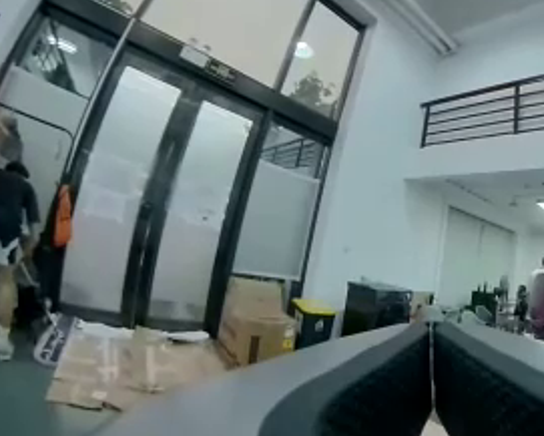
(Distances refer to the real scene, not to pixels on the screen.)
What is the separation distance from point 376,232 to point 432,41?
3010mm

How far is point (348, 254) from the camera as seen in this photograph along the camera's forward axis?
3.468 m

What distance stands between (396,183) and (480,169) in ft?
3.882

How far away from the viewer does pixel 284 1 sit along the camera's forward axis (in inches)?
129.67

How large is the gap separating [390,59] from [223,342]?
3.855 m

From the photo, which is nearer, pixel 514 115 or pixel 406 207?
pixel 514 115

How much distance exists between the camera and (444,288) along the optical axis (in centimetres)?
425.2

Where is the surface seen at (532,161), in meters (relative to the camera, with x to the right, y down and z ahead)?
(2.496, -0.520, 2.172)

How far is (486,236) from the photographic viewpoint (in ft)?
15.701

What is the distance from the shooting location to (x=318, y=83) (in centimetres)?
354.1

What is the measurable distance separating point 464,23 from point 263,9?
115.45 inches

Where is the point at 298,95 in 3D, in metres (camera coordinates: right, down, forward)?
(0.230, -1.405, 3.449)

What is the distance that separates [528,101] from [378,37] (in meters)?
2.184

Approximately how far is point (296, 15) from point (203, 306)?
3375 mm

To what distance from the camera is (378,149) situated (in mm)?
3580

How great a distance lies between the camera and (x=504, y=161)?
247.5cm

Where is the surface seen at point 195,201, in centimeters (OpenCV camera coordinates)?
(-71.7, -14.2, 309.6)

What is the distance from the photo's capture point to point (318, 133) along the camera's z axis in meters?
3.510

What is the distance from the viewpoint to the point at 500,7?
2.823 metres

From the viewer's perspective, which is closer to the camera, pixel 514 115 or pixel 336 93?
pixel 514 115

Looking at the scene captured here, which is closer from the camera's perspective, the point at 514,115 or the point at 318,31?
the point at 514,115
